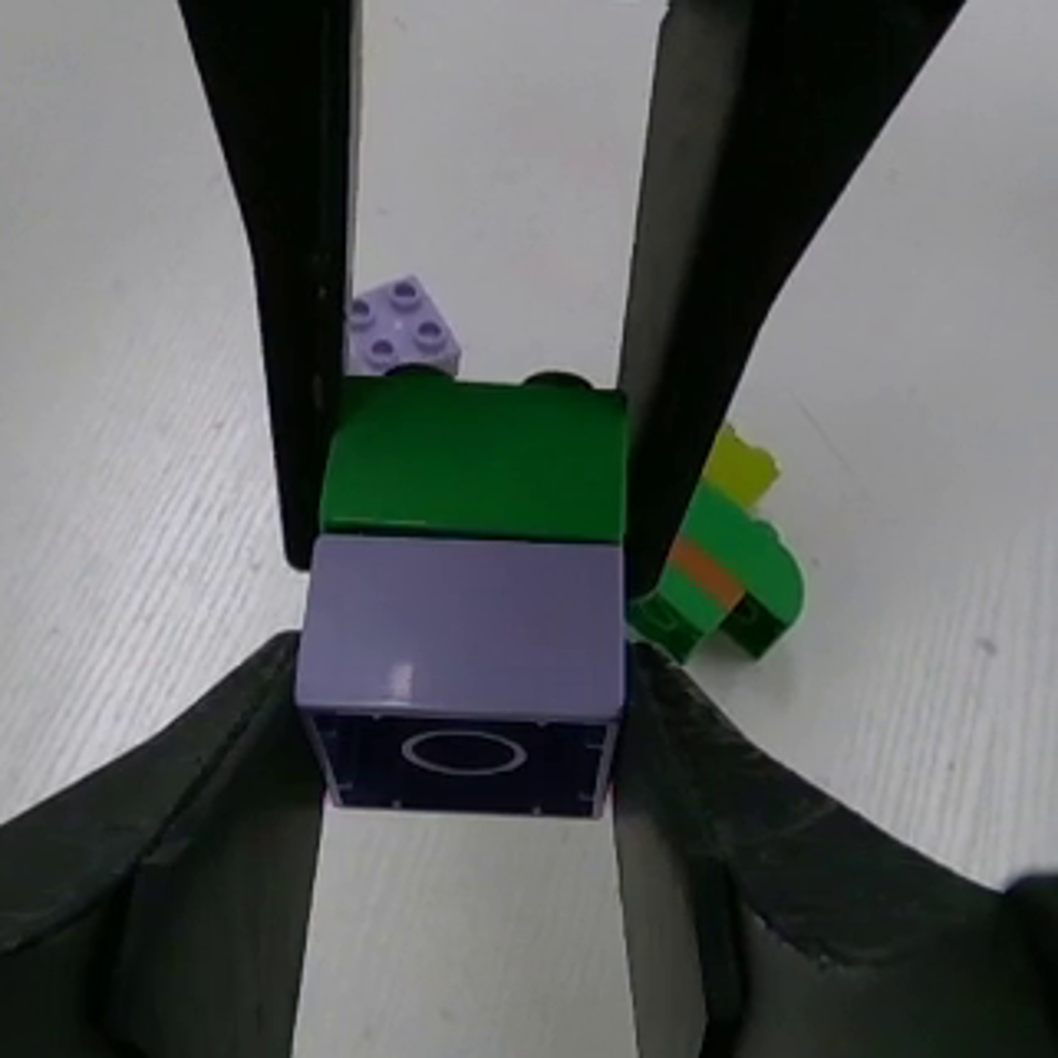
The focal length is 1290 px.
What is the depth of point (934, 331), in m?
0.459
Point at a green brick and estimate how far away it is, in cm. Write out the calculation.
Position in the image: (433, 456)
Endpoints: (330, 449), (623, 461)
Size in the image = √((623 − 330)² + (461 − 449)²) = 293 px
Actual size ≈ 3.1 cm
Depth = focal length × actual size ÷ size in the image = 1290 × 3.1 ÷ 293 = 13.6 cm
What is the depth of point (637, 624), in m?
0.391
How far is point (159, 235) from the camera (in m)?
0.432
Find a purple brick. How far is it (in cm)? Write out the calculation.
Position in the image: (463, 670)
Endpoints: (297, 668), (623, 681)
Size in the image = √((623 − 297)² + (681 − 668)²) = 326 px
Actual size ≈ 3.1 cm
Depth = focal length × actual size ÷ size in the image = 1290 × 3.1 ÷ 326 = 12.3 cm
